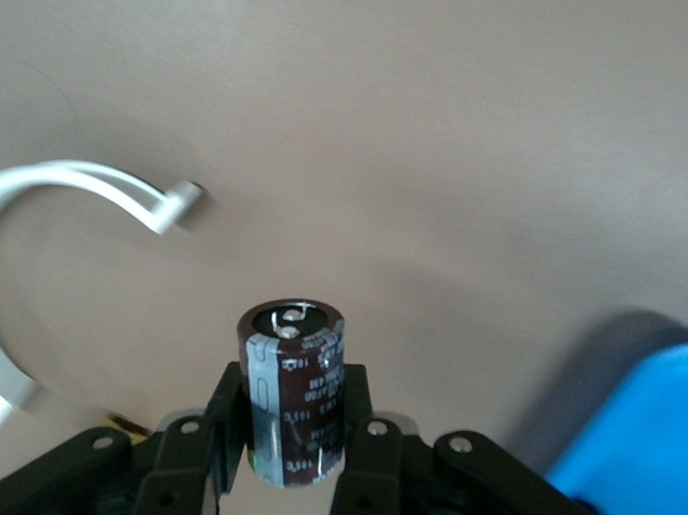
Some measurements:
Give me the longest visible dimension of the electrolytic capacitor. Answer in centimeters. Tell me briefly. Measured along its longest side, the electrolytic capacitor is about 5.2 cm.
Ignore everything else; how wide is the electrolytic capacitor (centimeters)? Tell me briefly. The width of the electrolytic capacitor is 2.7 cm.
